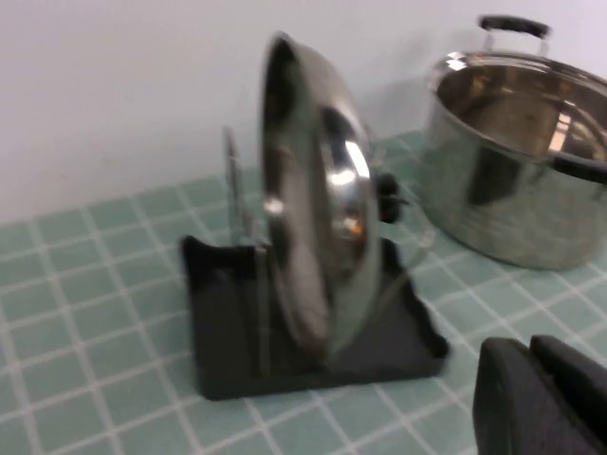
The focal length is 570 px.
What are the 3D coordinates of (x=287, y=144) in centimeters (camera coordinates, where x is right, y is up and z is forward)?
(-1.0, 7.8, 49.1)

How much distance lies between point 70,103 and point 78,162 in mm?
63

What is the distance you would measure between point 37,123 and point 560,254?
52.1cm

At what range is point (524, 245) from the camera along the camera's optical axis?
582 millimetres

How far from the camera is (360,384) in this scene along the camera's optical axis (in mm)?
475

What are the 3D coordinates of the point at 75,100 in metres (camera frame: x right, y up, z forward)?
(-0.209, 0.125, 0.538)

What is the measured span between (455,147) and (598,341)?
229 millimetres

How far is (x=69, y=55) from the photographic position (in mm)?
511

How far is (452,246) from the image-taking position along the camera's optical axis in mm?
631

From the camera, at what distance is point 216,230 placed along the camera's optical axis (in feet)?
1.988

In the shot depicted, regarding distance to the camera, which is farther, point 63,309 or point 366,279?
point 63,309

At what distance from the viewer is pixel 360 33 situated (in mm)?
628

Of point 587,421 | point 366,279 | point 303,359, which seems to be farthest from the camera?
point 303,359

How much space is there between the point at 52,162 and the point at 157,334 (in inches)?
8.22

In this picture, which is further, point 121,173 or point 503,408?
point 121,173

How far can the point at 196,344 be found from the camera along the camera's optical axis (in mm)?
479

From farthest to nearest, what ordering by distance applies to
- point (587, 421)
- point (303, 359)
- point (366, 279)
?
point (303, 359) → point (366, 279) → point (587, 421)

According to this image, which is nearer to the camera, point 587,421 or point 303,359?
point 587,421

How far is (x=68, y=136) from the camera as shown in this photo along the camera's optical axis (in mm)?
555

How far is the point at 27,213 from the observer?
0.585 m

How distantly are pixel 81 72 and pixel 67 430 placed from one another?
1.019ft

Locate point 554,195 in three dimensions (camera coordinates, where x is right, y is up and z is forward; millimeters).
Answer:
(234, 36, 531)

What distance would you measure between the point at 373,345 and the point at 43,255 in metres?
0.322
